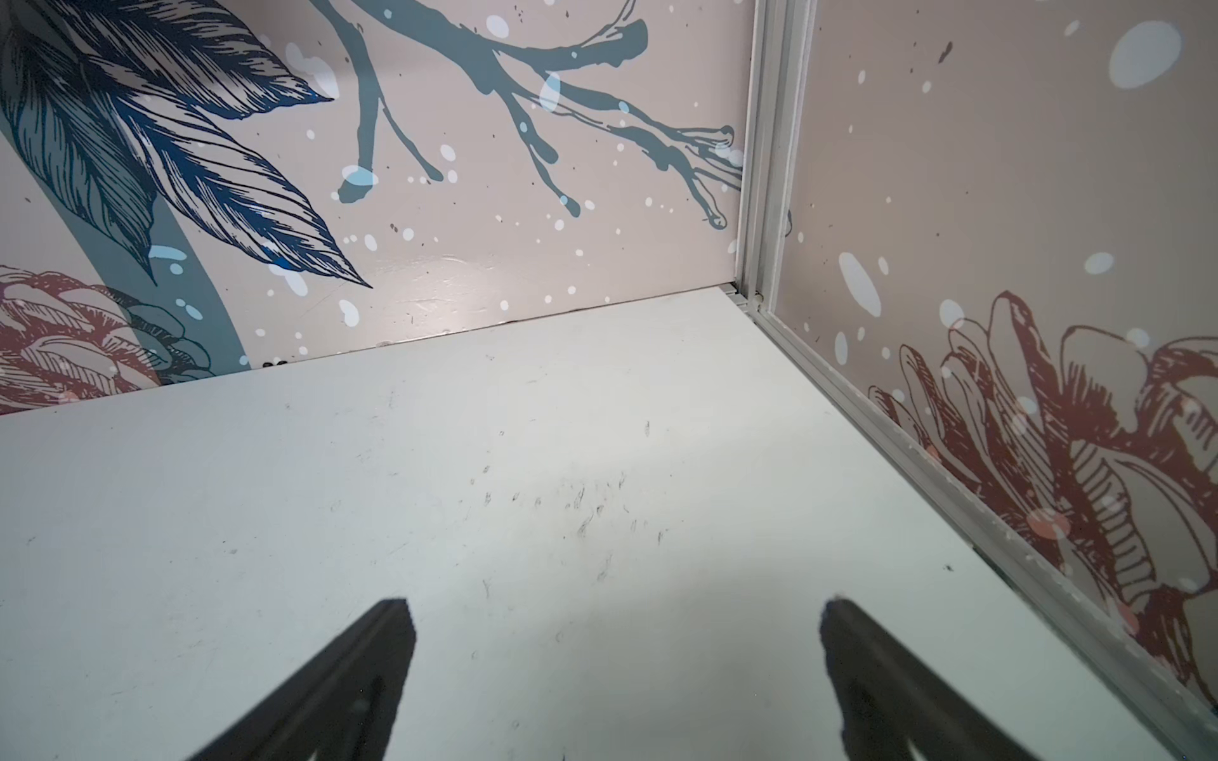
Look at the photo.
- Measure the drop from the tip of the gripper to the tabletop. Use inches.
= 4.7
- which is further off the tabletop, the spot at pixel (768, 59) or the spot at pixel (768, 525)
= spot at pixel (768, 59)
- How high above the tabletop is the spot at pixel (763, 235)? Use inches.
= 1.7
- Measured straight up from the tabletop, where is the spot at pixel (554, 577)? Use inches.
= 0.0
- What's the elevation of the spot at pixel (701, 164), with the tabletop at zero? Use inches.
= 4.5
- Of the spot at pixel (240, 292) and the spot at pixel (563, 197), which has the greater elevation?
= spot at pixel (563, 197)
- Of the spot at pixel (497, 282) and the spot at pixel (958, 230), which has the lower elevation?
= spot at pixel (497, 282)
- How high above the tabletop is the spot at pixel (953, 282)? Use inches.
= 3.0
